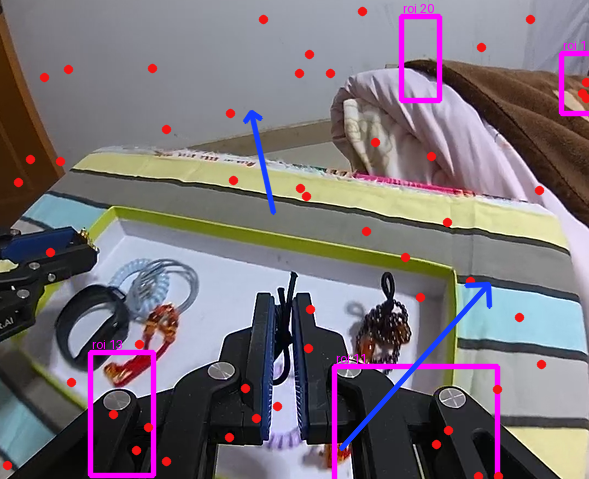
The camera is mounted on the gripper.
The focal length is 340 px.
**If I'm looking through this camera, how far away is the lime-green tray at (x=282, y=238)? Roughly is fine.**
229 mm

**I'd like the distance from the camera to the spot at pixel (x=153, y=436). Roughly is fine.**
63 mm

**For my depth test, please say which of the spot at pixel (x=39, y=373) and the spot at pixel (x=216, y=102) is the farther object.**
The spot at pixel (x=216, y=102)

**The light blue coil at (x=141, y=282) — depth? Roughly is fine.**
228 mm

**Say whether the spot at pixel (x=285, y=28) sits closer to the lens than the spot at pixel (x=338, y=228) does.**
Nope

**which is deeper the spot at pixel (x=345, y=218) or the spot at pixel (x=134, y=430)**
The spot at pixel (x=345, y=218)

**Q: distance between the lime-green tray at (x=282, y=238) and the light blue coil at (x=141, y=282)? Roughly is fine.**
108 mm

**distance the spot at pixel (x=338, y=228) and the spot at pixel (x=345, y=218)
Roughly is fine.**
13 mm

